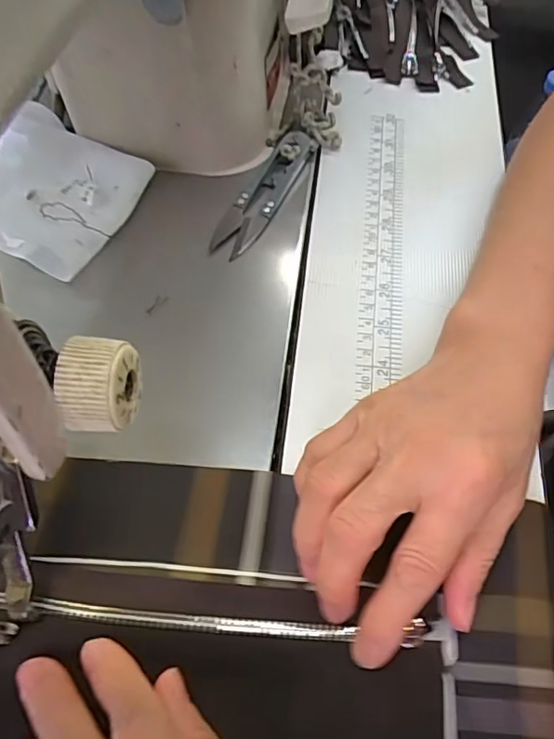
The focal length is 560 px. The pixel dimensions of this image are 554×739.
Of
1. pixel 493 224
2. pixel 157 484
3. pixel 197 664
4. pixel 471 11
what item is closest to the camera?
pixel 197 664

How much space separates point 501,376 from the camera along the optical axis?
0.709ft

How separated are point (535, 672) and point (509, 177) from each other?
0.782ft

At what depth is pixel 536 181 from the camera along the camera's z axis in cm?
28.0

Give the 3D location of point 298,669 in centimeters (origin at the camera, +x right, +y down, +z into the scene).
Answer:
(0.8, 11.0, 19.4)

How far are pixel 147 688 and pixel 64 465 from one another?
105 mm

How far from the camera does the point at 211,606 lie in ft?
0.687

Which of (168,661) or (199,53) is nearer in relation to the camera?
(168,661)

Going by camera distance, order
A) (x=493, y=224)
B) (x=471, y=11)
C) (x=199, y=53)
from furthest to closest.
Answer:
(x=471, y=11), (x=199, y=53), (x=493, y=224)

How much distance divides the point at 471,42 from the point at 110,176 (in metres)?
0.300

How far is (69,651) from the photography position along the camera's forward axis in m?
0.202

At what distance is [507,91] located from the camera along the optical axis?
3.939ft

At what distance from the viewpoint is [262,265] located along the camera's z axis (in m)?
0.314

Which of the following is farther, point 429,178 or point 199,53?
point 429,178

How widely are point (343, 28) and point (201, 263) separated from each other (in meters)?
0.244

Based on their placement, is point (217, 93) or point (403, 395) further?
point (217, 93)

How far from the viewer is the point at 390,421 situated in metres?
0.206

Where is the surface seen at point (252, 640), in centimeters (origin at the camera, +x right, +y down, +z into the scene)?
(-0.9, 10.2, 20.3)

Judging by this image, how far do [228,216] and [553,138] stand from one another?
17.7cm

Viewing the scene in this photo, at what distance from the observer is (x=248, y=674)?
193 mm

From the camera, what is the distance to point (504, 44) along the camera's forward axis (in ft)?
3.997

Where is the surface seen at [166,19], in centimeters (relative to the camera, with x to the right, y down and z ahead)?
(-4.9, -16.1, 29.0)

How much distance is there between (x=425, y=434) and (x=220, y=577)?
9.8 centimetres
